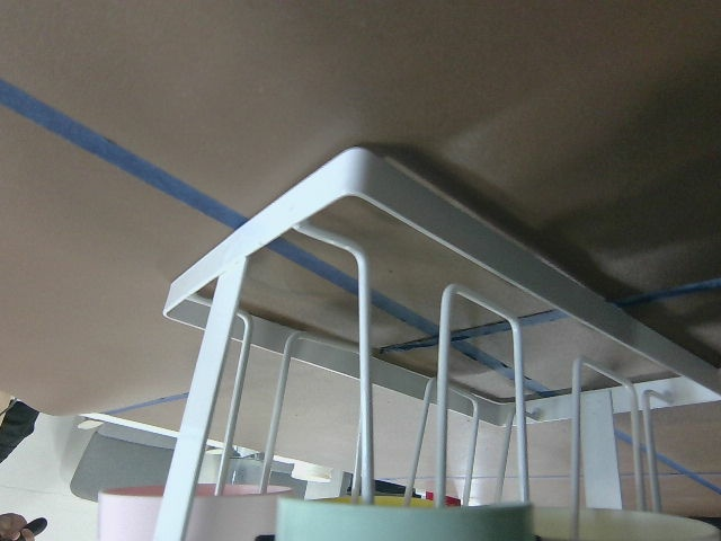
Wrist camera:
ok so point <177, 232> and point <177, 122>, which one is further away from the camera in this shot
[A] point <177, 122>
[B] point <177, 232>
[B] point <177, 232>
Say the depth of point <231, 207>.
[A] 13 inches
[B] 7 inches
[B] 7 inches
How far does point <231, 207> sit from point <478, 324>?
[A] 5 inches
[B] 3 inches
[A] 5 inches
